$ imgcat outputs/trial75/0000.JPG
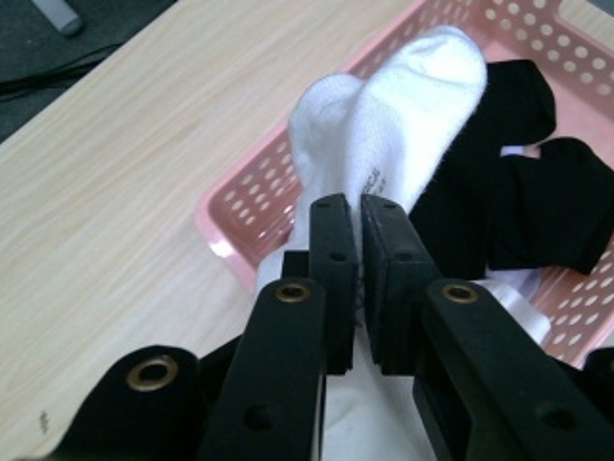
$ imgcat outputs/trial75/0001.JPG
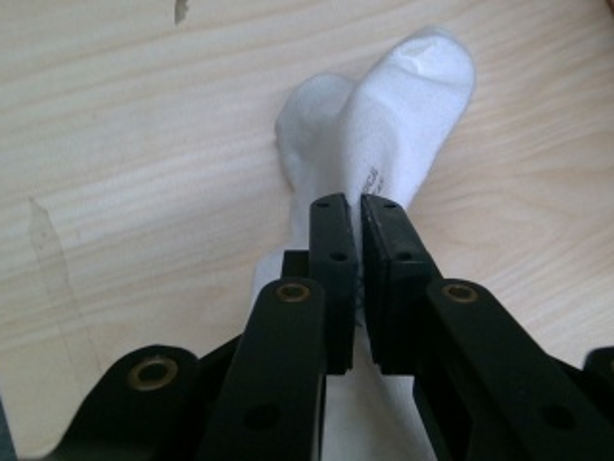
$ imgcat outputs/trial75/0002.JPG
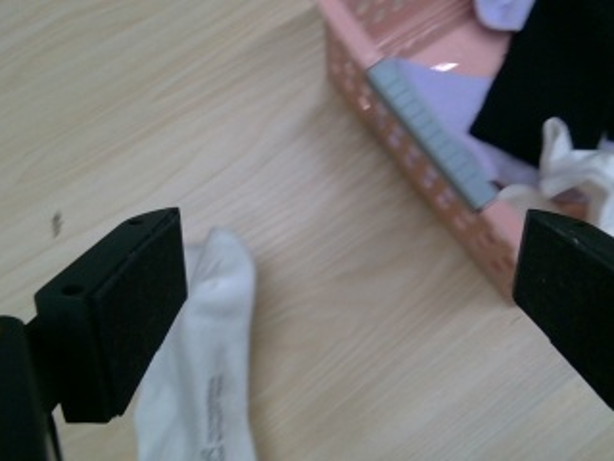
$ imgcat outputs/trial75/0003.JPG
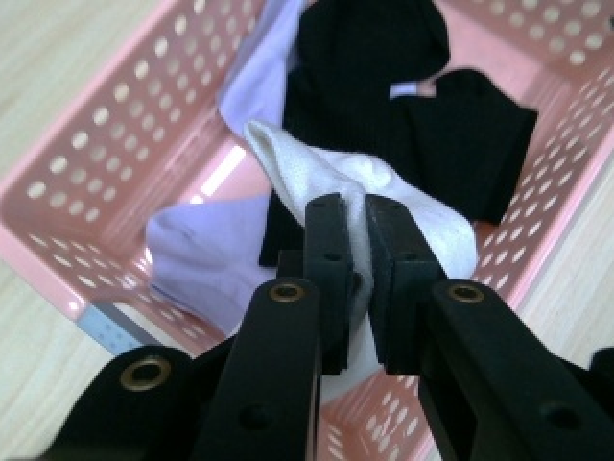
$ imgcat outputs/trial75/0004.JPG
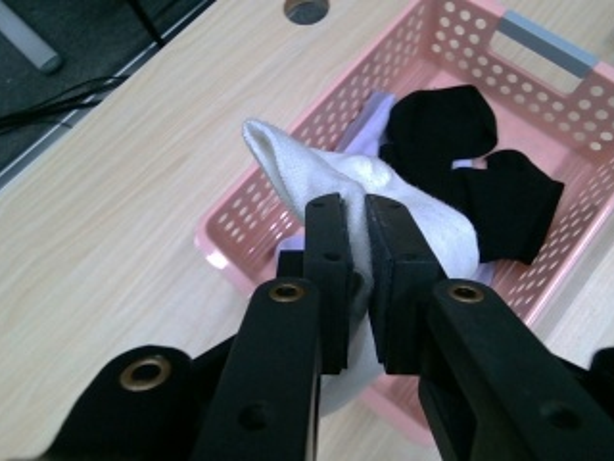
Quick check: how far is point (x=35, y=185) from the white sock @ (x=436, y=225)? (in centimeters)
41.0 cm
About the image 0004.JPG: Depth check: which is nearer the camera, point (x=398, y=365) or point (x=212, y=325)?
Point (x=398, y=365)
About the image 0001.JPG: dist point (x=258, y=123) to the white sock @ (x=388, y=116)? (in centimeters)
6.2 cm
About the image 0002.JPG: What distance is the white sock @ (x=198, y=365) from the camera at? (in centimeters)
23.7 cm
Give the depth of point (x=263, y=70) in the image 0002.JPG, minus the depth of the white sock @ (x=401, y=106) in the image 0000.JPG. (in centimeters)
13.6 cm
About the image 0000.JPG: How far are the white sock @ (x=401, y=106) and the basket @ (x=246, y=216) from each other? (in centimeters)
17.0 cm
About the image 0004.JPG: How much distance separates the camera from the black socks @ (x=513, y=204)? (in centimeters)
32.9 cm
